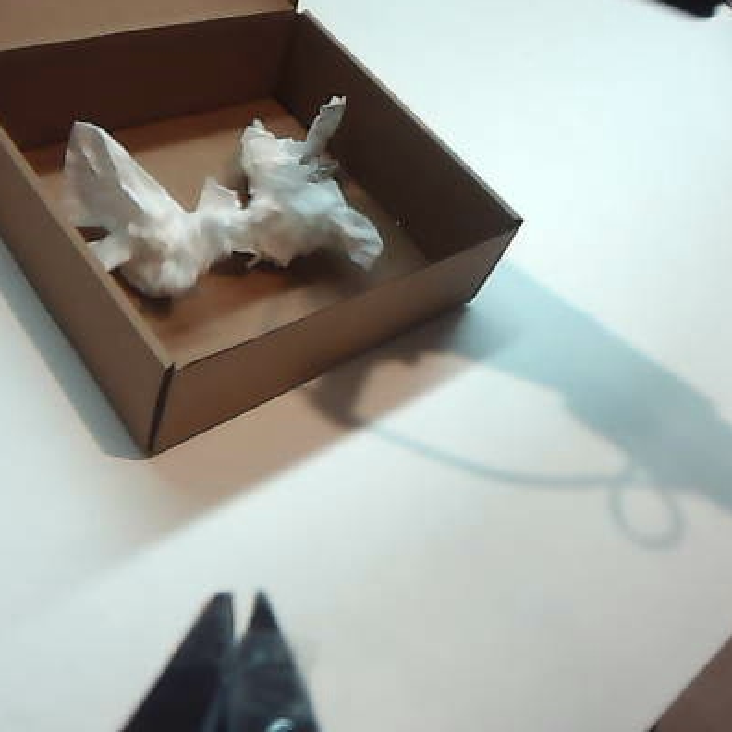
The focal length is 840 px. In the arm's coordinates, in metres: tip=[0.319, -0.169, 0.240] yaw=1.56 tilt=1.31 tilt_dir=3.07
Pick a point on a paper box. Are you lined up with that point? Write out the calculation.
Paper box: at (326, 317)
Going straight down, the gripper lands: below the picture
Error right in the picture: about 0.044 m
Error up in the picture: about 0.195 m
Picture right, in the arm's axes = (cos(yaw), sin(yaw)) = (cos(1.56), sin(1.56)) = (0.011, 1.000)
Picture up, in the arm's axes = (-sin(yaw), cos(yaw)) = (-1.000, 0.011)
Move = error right * picture right + error up * picture up = 0.044 * (0.011, 1.000) + 0.195 * (-1.000, 0.011) = (-0.195, 0.046) m
New position = tip + move = (0.319, -0.169) + (-0.195, 0.046) = (0.124, -0.123) m
Length of the move = sqrt((-0.195)^2 + 0.046^2) = 0.200 m
Lined up (within 0.02 m)? 0.200 >= 0.02, so no
